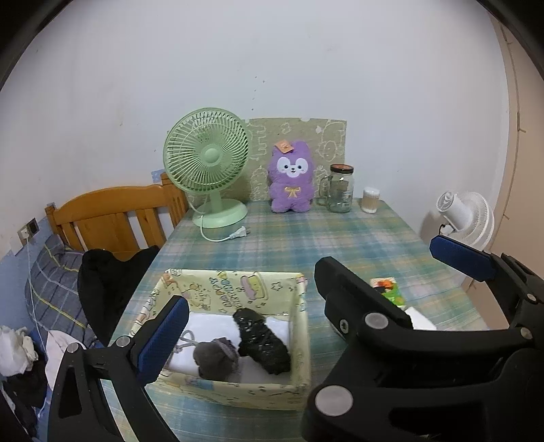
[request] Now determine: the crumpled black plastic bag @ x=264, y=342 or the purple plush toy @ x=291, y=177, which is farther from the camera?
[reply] Of the crumpled black plastic bag @ x=264, y=342 and the purple plush toy @ x=291, y=177, the one sitting further away is the purple plush toy.
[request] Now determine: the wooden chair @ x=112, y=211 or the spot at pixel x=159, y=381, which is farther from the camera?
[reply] Of the wooden chair @ x=112, y=211 and the spot at pixel x=159, y=381, the one sitting further away is the wooden chair @ x=112, y=211.
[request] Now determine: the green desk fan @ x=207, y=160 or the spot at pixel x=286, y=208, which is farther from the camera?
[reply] Of the green desk fan @ x=207, y=160 and the spot at pixel x=286, y=208, the one sitting further away is the spot at pixel x=286, y=208.
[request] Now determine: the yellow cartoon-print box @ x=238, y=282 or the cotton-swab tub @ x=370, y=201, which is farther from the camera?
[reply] Of the yellow cartoon-print box @ x=238, y=282 and the cotton-swab tub @ x=370, y=201, the one sitting further away is the cotton-swab tub.
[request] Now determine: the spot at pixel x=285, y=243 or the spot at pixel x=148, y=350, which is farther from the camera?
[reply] Of the spot at pixel x=285, y=243 and the spot at pixel x=148, y=350, the one sitting further away is the spot at pixel x=285, y=243.
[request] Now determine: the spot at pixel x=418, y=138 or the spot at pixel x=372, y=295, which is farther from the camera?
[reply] Of the spot at pixel x=418, y=138 and the spot at pixel x=372, y=295, the one sitting further away is the spot at pixel x=418, y=138.
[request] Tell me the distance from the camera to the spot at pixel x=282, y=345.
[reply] The depth of the spot at pixel x=282, y=345 is 25 centimeters.
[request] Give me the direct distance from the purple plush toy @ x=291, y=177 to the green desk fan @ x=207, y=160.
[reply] The distance of the purple plush toy @ x=291, y=177 from the green desk fan @ x=207, y=160 is about 25 centimeters.
